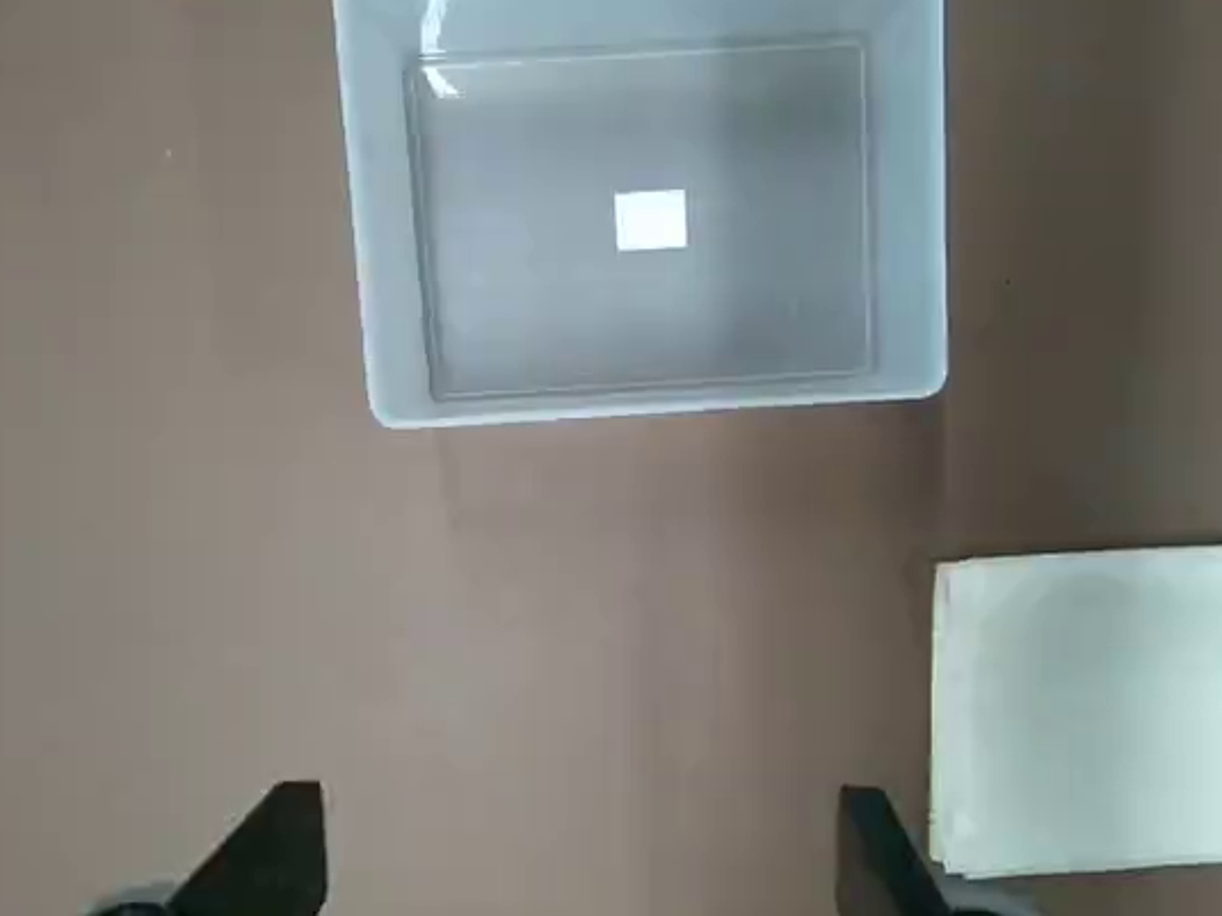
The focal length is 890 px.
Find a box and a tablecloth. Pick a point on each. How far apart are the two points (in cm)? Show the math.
Box: at (647, 193), depth ~ 57.8 cm
Tablecloth: at (1145, 709), depth ~ 61.1 cm
Offset in the image plane ~ 48.9 cm
Depth offset = 61.1 - 57.8 = 3.3 cm
Total distance = sqrt(offset in the image plane**2 + depth offset**2) = sqrt(48.9**2 + 3.3**2) = 49.0 cm
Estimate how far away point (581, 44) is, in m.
0.556
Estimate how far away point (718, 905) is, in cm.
64.2
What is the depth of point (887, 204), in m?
0.556
